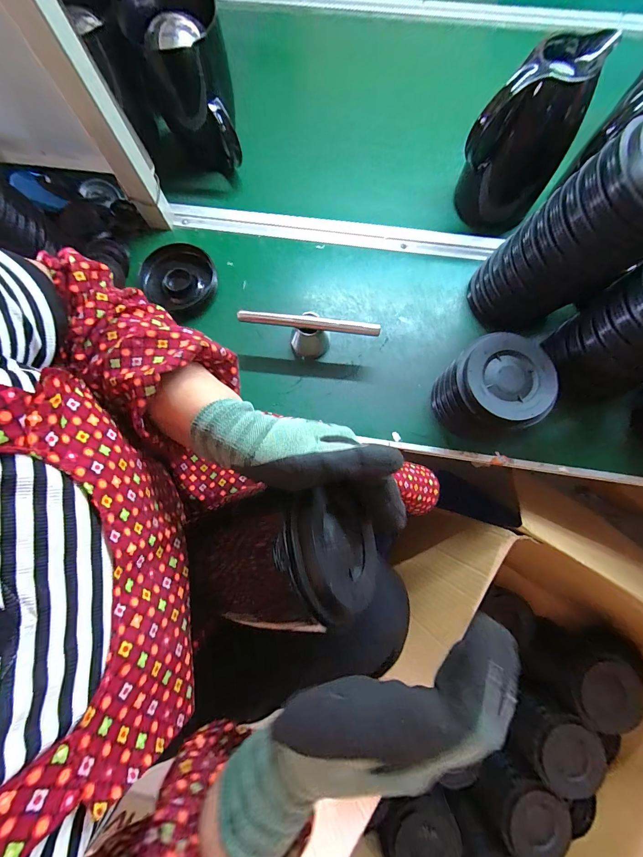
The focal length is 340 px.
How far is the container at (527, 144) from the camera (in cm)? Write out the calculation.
Edges: (589, 32), (473, 232)
Physical size ~ 33.1 cm
Size in the image = sqrt((589 - 473)**2 + (232 - 32)**2) = 231 px
Distance = focal length * physical size / size in the image = 340 * 33.1 / 231 = 48.7 cm
